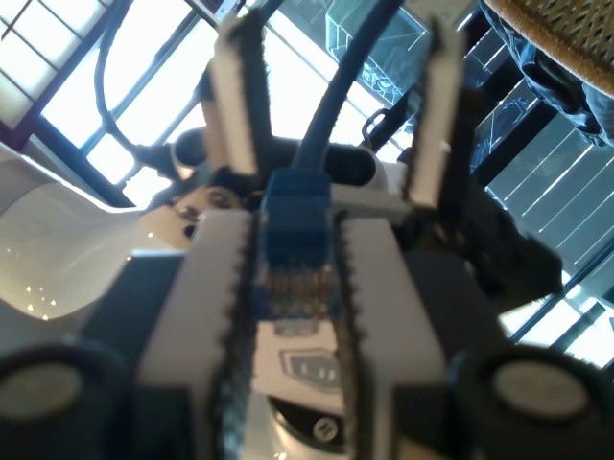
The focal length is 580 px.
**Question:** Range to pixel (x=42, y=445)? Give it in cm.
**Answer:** Roughly 6.1 cm from the viewpoint.

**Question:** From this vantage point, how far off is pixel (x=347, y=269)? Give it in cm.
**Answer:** Roughly 10.3 cm.

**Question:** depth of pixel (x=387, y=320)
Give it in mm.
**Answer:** Looks like 87 mm.

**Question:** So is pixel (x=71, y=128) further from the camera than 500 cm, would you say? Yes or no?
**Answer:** No

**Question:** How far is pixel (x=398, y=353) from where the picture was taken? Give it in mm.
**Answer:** Roughly 81 mm.

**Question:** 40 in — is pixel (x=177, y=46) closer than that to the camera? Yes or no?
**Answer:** No

